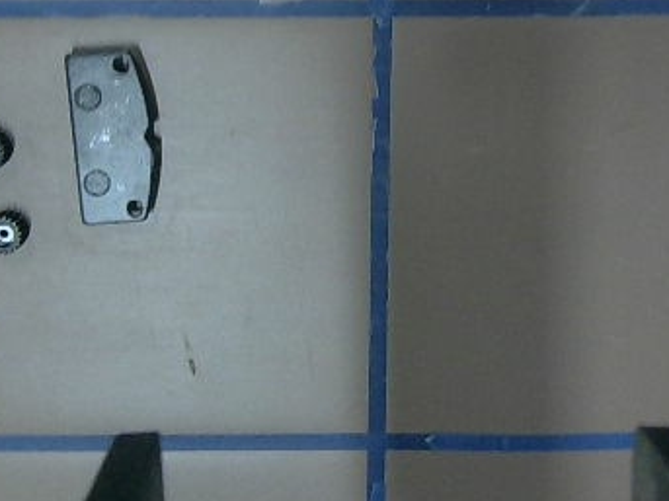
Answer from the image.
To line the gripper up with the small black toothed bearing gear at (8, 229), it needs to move 7.1 inches left.
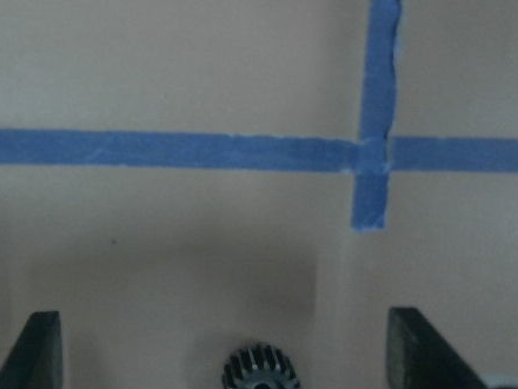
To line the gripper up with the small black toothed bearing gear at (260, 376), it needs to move 0.4 inches right.
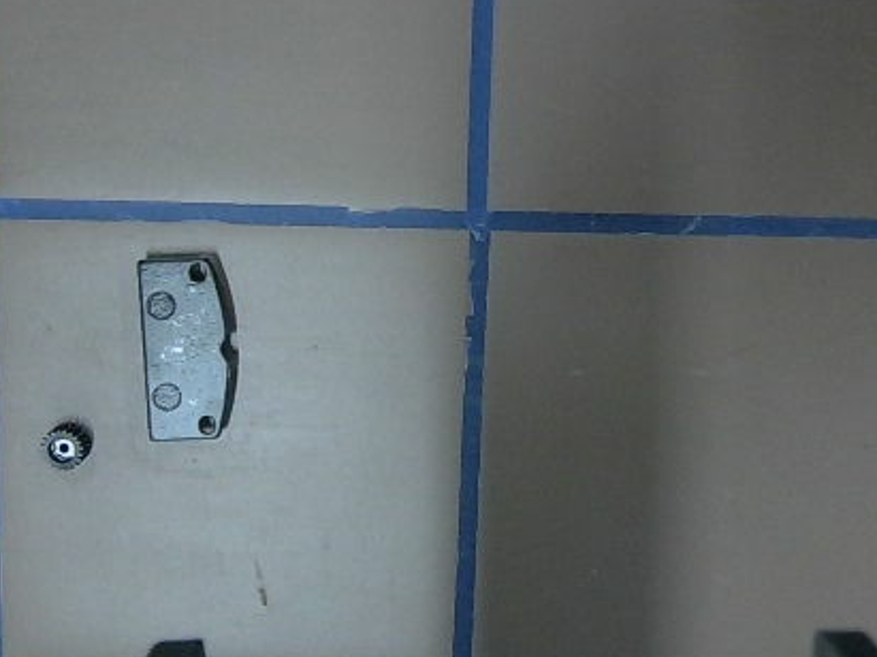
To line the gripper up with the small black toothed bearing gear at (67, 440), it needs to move 7.5 inches left.
